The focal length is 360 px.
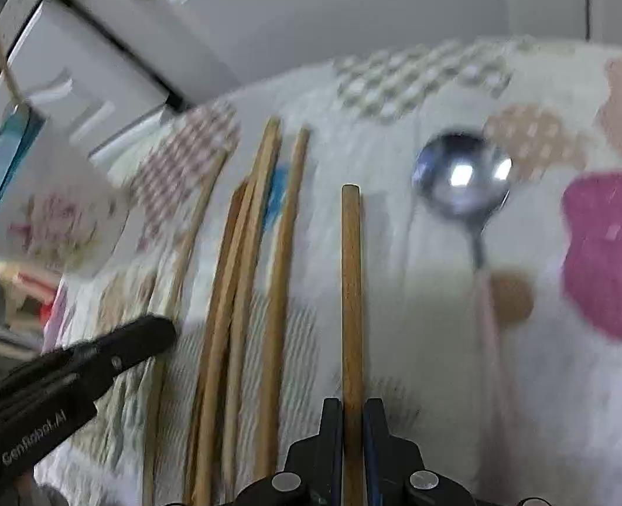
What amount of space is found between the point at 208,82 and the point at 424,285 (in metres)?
0.367

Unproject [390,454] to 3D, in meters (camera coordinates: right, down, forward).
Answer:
(0.020, 0.050, 0.079)

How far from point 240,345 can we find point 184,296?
0.059 metres

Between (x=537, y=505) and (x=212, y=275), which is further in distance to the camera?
(x=212, y=275)

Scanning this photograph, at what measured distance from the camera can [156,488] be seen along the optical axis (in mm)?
152

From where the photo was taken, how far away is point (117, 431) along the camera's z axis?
183mm

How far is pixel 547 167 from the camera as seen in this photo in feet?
0.424

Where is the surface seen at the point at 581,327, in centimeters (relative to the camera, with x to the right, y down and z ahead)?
(9.3, 2.2, 9.7)

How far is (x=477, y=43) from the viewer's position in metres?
0.180

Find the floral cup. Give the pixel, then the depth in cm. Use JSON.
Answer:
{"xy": [48, 220], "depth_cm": 21.7}

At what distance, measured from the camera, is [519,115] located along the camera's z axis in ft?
0.479

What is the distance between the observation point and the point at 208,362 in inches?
6.37

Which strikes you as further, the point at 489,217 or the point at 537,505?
the point at 489,217

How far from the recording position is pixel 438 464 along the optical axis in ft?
0.331

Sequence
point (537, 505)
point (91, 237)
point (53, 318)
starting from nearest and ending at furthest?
point (537, 505)
point (91, 237)
point (53, 318)

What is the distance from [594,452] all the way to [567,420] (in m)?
0.016

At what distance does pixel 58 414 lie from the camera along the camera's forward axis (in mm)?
101

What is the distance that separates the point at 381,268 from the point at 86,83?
1.406ft

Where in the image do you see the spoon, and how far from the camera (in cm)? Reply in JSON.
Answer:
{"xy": [461, 176], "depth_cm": 13.6}
